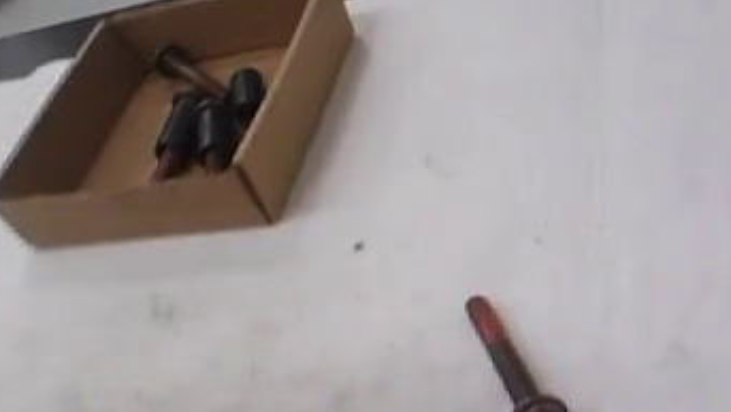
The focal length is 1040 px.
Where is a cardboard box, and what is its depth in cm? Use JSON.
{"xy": [94, 206], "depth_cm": 48.7}
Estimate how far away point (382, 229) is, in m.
0.434
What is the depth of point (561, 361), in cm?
35.6
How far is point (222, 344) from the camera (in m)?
0.420
